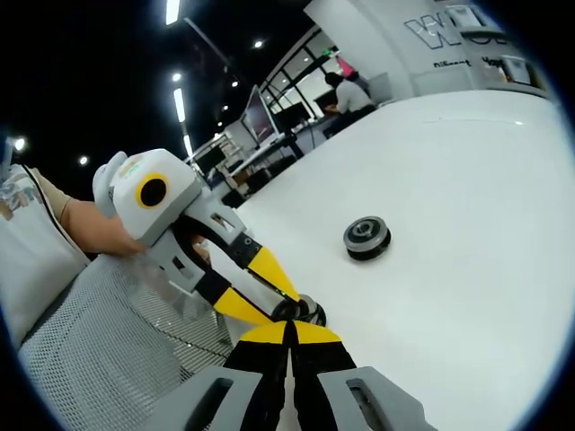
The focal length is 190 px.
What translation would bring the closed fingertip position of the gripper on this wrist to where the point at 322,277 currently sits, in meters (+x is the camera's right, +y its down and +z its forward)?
(0.027, -0.015, 0.046)

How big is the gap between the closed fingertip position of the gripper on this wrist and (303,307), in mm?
9

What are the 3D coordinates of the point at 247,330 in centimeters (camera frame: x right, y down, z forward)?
(-4.2, 10.3, 16.5)

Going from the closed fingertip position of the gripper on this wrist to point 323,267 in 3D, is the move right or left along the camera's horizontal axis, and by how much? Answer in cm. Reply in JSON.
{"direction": "right", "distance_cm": 2.9}

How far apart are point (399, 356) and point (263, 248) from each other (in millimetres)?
123

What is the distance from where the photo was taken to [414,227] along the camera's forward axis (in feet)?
0.487

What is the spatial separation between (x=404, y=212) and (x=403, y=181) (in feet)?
0.215

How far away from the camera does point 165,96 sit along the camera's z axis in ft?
6.115

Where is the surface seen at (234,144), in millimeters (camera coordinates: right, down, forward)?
(-1249, -1891, 3891)

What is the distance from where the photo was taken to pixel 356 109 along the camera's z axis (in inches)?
65.71

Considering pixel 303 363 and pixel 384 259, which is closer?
pixel 303 363

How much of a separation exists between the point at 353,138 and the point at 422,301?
0.544 m

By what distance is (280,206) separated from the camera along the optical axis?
0.385m

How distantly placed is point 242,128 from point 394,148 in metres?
4.519

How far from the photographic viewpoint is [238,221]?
0.154m

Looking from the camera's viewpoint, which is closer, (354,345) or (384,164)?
(354,345)

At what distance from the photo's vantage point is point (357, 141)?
0.473 meters

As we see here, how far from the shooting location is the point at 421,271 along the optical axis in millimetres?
114

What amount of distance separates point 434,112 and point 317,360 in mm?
626

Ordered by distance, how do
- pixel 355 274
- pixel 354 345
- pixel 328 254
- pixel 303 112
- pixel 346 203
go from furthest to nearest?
pixel 303 112, pixel 346 203, pixel 328 254, pixel 355 274, pixel 354 345

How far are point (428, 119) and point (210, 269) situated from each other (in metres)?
0.549

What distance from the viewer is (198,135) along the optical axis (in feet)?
11.910

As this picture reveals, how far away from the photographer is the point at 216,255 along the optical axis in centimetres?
37.5

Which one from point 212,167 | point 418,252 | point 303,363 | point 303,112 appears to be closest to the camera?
point 303,363

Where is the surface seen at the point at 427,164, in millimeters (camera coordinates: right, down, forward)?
(192, -88, 205)

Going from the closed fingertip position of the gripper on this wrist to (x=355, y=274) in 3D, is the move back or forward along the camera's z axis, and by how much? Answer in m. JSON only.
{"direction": "forward", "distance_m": 0.027}

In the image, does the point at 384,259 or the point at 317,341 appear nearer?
the point at 317,341
